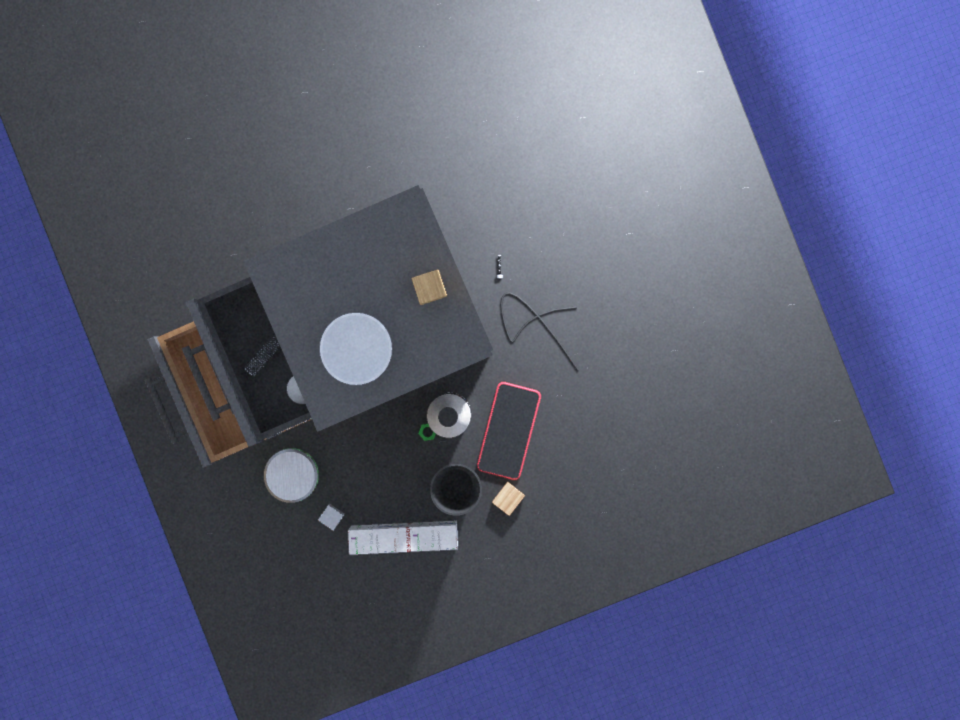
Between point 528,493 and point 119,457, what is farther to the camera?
point 119,457

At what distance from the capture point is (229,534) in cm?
330.0

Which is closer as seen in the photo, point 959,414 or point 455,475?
point 455,475

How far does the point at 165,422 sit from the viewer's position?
3.113 metres

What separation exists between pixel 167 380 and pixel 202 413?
0.109 m

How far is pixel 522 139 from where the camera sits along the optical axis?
3297mm

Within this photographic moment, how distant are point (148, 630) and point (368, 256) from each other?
1704 millimetres

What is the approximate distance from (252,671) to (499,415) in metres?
0.570

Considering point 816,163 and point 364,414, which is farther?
point 816,163

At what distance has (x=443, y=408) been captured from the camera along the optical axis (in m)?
3.095

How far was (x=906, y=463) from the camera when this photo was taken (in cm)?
417.0

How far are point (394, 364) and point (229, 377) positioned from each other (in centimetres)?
22.3

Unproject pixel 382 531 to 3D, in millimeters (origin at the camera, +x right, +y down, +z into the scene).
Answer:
(-152, 267, 3214)

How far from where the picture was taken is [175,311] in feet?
10.822

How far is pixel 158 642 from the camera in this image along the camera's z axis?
13.690ft

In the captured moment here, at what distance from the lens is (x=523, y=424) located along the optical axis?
10.796 ft

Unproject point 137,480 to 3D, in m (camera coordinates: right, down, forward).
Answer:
(-0.693, 0.244, 4.172)
